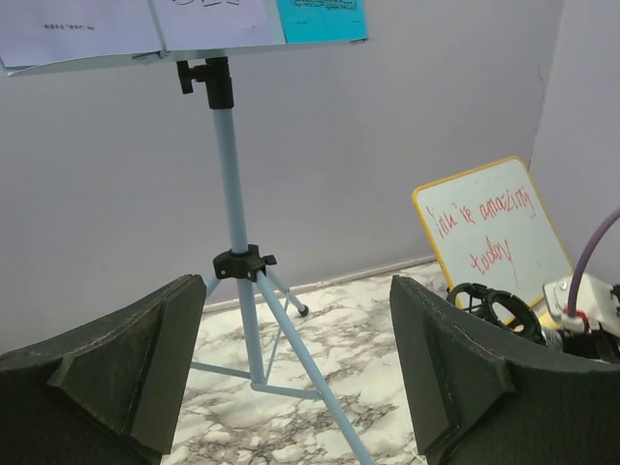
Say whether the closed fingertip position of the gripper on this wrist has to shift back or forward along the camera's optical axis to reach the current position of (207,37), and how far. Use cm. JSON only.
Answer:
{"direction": "forward", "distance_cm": 11.3}

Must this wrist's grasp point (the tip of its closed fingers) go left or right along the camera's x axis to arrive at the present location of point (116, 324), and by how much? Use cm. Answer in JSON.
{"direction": "left", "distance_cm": 4.2}

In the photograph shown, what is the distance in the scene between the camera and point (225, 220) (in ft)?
2.376

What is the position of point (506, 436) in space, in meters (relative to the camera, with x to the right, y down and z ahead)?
(0.033, 0.034, 0.065)

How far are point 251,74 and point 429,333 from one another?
0.625 metres

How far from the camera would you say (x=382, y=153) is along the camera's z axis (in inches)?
30.67

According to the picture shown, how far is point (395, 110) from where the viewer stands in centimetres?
75.1

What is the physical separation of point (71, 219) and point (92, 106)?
0.628 ft

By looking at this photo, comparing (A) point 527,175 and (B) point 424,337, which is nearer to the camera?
(B) point 424,337

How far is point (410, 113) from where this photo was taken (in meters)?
0.765

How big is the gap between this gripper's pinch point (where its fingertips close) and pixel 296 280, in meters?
0.694

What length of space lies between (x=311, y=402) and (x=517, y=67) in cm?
79.4

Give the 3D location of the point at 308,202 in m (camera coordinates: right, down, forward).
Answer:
(-0.010, -0.069, 0.769)

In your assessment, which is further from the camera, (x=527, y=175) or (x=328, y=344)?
(x=527, y=175)

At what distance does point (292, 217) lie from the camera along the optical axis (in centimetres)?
77.0

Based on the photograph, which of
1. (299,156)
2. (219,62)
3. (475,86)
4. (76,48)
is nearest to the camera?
(76,48)

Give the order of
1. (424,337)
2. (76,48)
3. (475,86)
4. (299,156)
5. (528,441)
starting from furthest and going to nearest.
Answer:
(475,86)
(299,156)
(76,48)
(424,337)
(528,441)

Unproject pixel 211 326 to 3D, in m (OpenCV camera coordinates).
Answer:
(-0.192, 0.169, 0.715)

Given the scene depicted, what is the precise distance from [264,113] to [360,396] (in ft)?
1.611

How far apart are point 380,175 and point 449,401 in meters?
0.739

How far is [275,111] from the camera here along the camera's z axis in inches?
26.50

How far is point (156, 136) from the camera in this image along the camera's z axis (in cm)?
62.4

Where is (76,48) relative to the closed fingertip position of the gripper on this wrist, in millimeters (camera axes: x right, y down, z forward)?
(-117, -117, 47)

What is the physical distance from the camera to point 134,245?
0.683 metres

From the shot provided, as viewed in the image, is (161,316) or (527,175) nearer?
(161,316)

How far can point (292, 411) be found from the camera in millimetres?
539

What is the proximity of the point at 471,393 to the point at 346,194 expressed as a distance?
72.6 centimetres
